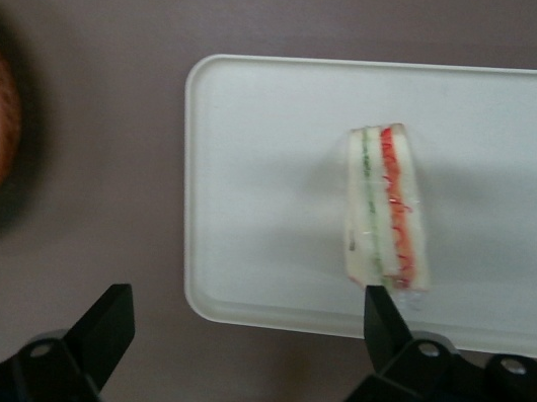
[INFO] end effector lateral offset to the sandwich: Right: 98 mm
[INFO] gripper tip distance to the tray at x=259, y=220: 224 mm
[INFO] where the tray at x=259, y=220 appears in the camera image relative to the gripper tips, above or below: Above
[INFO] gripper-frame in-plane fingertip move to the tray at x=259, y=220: Left: 8 mm, down: 40 mm
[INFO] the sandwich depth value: 309 mm
